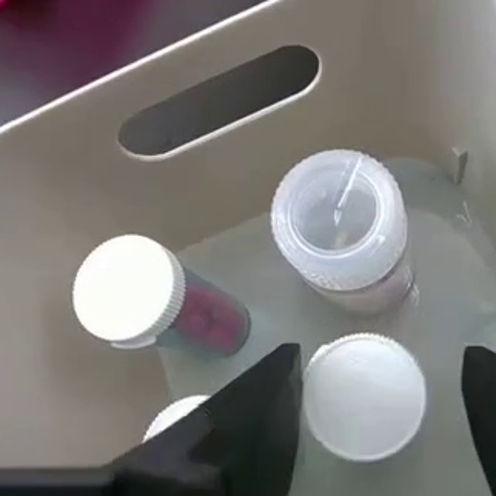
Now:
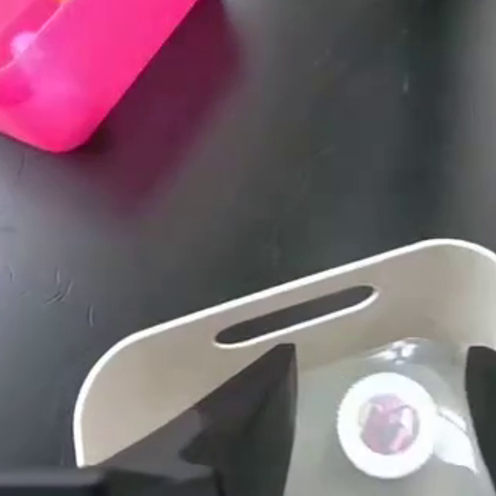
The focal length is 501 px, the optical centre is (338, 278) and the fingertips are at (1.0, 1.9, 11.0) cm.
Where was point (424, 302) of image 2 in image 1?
[393, 87]
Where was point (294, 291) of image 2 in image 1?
[201, 50]
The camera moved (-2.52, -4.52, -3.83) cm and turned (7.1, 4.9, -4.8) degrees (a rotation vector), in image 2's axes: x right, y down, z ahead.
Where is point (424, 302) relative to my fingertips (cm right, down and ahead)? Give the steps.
In image 1: (393, 87)
Lens distortion: small
With the camera's turn undone = (393, 87) rotated by (-7.1, -4.9, 4.8) degrees = (361, 159)
Disparity in y = 159 − 302 = -143 px
Pixels from centre = 159 − 278 = -119 px
Depth = (focal length × move down − pixels from centre × move ahead) ÷ disparity = (501 × (-4.52) − (-119) × (-3.83)) ÷ (-143) = (-2264.52 − 455.77) ÷ (-143) = -2720.29 ÷ (-143) = 19.0 cm
Right of the camera = (x − centre x) × depth ÷ focal length = (424 − 338) × 19.0 ÷ 501 = 3.3 cm
Down from the camera = (y − centre y) × depth ÷ focal length = (302 − 278) × 19.0 ÷ 501 = 0.9 cm
From the fingertips = (right, down, depth) − fingertips = (3.3, 0.9, 19.0) − (1.0, 1.9, 11.0) = (2.3, -1.0, 8.0) cm
Between the fingers? no
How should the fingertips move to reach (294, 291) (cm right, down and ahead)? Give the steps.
In image 1: (201, 50)
Lens distortion: small
With the camera's turn undone = (201, 50) rotated by (-7.1, -4.9, 4.8) degrees = (178, 105)
Disparity in y = 105 − 291 = -186 px
Pixels from centre = 105 − 278 = -173 px
Depth = (focal length × move down − pixels from centre × move ahead) ÷ disparity = (501 × (-4.52) − (-173) × (-3.83)) ÷ (-186) = (-2264.52 − 662.59) ÷ (-186) = -2927.11 ÷ (-186) = 15.7 cm
Right of the camera = (x − centre x) × depth ÷ focal length = (294 − 338) × 15.7 ÷ 501 = -1.4 cm
Down from the camera = (y − centre y) × depth ÷ focal length = (291 − 278) × 15.7 ÷ 501 = 0.4 cm
From the fingertips = (right, down, depth) − fingertips = (-1.4, 0.4, 15.7) − (1.0, 1.9, 11.0) = (-2.4, -1.5, 4.7) cm
Between the fingers? no
